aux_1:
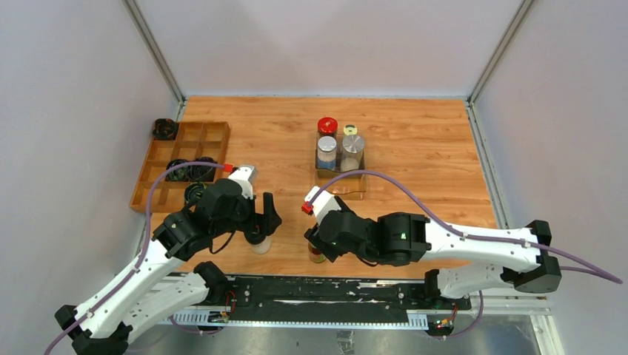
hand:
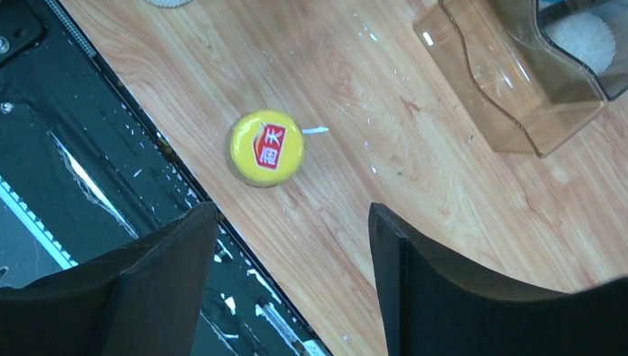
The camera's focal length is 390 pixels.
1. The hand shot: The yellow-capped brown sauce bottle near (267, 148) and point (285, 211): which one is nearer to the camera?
the yellow-capped brown sauce bottle near (267, 148)
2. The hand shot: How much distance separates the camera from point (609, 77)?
35.6 cm
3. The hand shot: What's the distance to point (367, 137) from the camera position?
36.7 cm
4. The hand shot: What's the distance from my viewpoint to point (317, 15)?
35.2 cm
